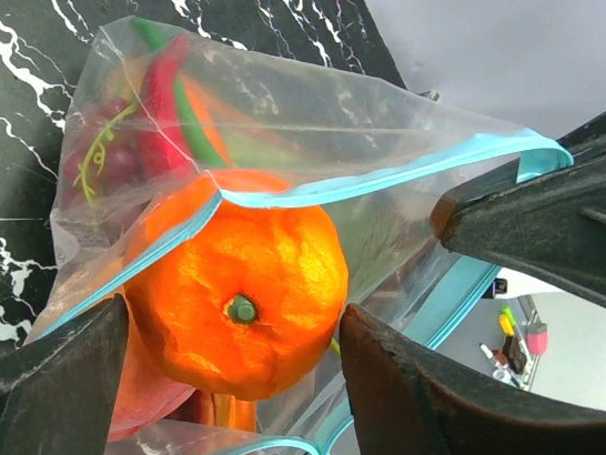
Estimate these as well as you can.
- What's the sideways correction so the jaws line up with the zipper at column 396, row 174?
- Right: 43 millimeters.
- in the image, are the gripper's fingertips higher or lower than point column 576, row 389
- Higher.
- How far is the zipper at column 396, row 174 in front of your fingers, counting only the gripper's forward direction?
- 12 millimeters.
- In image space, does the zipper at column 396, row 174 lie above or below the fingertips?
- Above.
